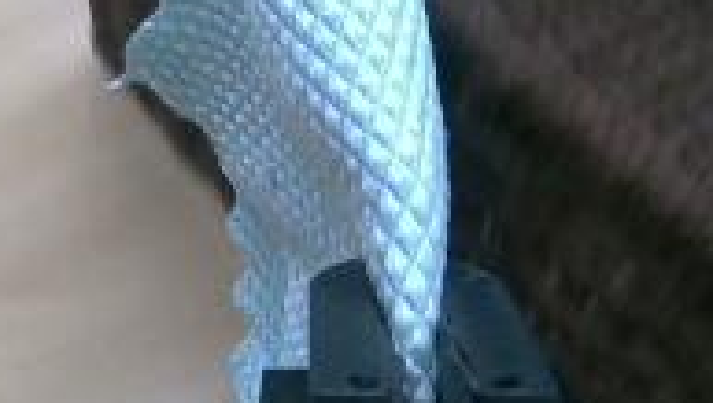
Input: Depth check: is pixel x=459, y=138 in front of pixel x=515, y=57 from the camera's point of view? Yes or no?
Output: No.
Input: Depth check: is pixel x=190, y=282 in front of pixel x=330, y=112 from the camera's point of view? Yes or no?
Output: No.
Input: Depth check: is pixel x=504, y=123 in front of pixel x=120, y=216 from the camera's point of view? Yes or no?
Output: Yes.
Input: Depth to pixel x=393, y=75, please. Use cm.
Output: Approx. 9.8cm.
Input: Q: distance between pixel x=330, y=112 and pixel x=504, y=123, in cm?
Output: Approx. 3.9cm.
